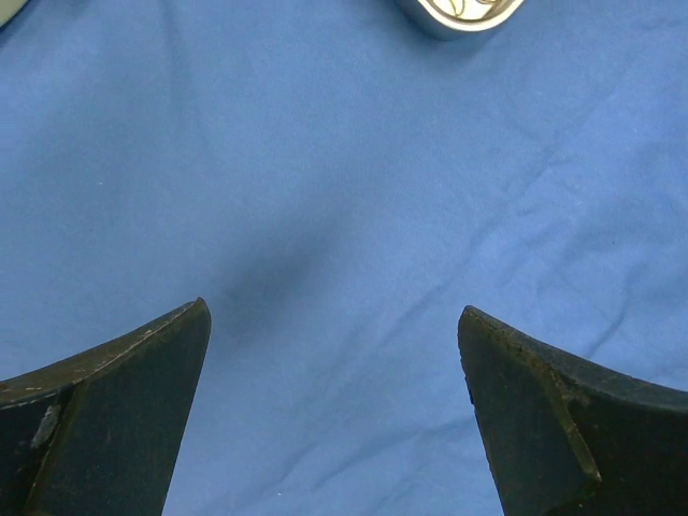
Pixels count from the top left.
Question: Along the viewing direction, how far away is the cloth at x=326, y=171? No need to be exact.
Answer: 26 cm.

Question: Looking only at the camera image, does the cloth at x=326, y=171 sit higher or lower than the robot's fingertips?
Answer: Higher.

